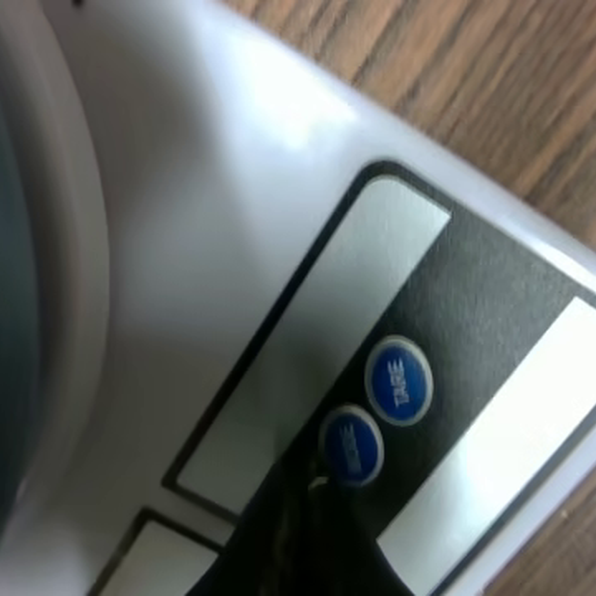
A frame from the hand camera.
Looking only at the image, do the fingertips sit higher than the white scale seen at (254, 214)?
no

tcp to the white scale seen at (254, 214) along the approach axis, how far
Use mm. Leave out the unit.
10

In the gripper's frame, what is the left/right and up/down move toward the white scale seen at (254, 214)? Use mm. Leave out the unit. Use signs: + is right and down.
[-8, -47]

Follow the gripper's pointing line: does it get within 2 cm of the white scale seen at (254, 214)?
no

